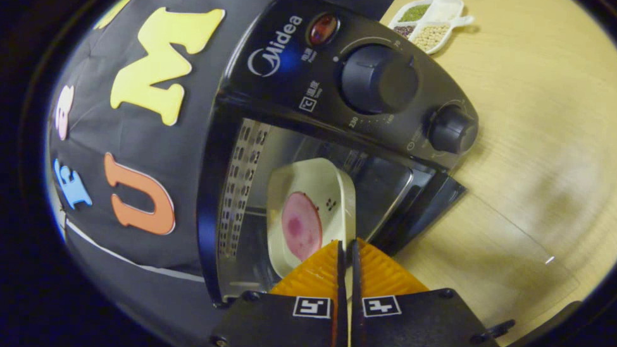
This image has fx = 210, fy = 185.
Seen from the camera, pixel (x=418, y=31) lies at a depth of 20.2 cm.
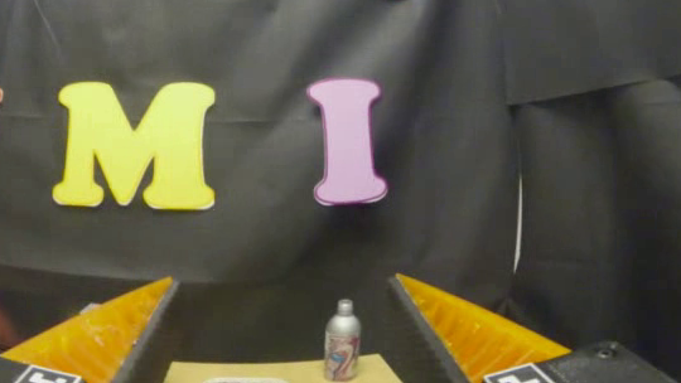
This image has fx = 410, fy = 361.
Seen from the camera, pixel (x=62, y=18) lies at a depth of 67.5 cm.
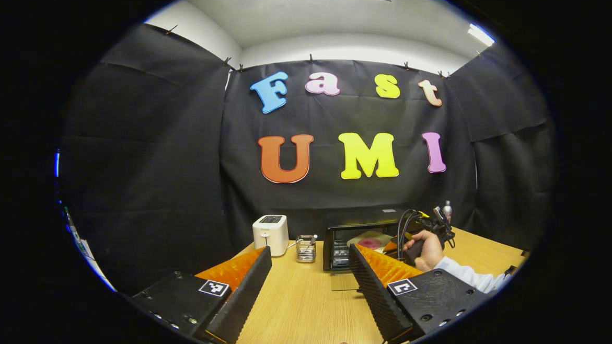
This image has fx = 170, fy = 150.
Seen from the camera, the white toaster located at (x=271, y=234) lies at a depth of 55.6 cm.
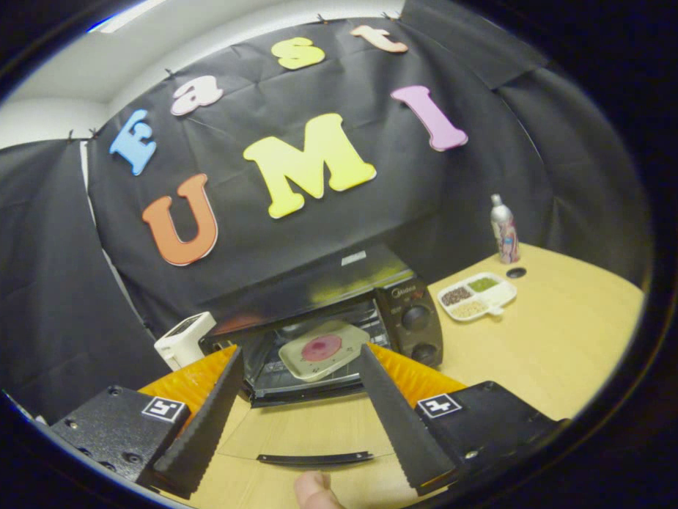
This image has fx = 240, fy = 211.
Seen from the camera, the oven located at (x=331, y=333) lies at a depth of 46.3 cm.
